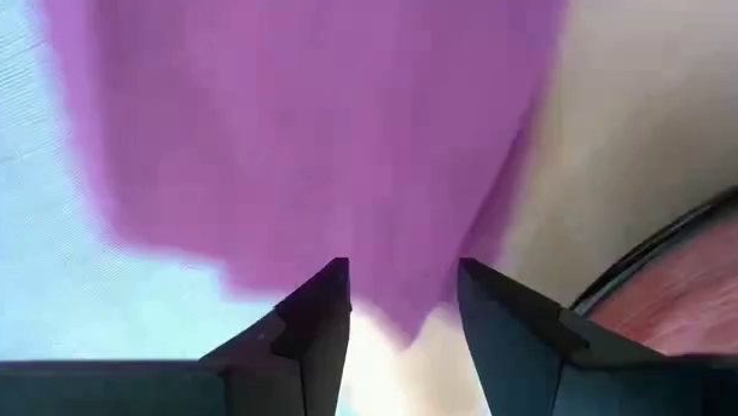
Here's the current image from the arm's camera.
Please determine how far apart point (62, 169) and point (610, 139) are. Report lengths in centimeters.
21.3cm.
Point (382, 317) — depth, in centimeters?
16.7cm.
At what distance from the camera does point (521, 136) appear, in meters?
0.111m.
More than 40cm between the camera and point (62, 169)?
No.
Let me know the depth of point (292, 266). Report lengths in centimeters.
16.4cm.
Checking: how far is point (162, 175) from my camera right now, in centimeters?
15.8cm.
